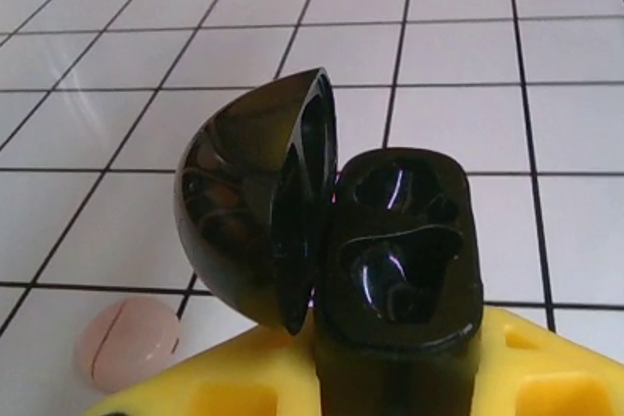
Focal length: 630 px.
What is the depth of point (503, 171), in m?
0.409
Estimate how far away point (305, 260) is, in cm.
7.5
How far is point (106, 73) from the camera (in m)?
0.553
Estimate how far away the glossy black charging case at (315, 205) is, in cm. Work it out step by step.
Actual size ≈ 4.6 cm
Endpoints: (231, 105), (471, 389)
Size in pixels = sqrt((471 - 231)^2 + (389 - 105)^2) = 372 px
Depth = focal length * actual size / size in pixels = 630 * 4.6 / 372 = 7.8 cm
